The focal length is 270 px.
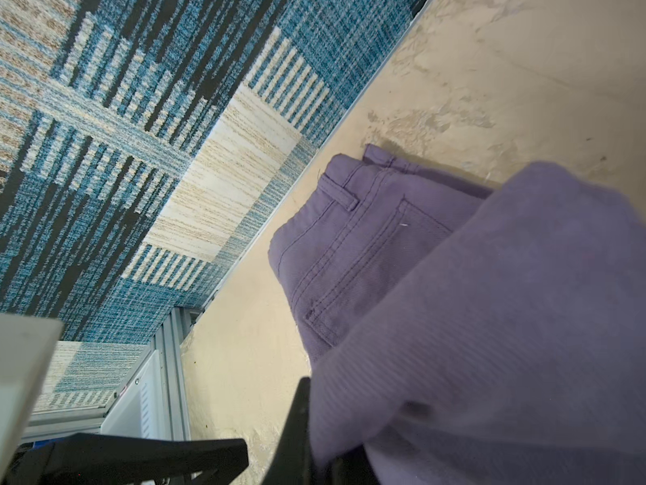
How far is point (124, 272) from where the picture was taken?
408 millimetres

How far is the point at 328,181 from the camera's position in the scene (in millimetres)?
309

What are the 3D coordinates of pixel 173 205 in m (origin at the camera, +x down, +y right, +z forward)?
(-0.049, -0.212, 0.382)

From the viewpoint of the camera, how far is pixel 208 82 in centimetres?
31.4

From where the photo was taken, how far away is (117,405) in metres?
0.52

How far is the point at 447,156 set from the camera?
24.0cm

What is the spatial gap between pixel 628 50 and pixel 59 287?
63.1cm

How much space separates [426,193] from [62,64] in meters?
0.36

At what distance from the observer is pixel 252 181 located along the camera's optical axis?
0.41 m

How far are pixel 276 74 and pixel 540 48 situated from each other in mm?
269

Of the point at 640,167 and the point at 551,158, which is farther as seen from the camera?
the point at 551,158

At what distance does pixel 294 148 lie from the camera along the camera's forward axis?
41.2 centimetres

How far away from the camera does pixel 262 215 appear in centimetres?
46.2

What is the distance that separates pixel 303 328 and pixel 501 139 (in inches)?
9.09

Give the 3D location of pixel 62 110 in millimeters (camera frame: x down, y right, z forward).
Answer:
(-126, -266, 272)

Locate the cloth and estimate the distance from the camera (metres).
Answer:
(326, 445), 0.066 metres

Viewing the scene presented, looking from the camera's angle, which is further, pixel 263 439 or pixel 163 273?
pixel 163 273
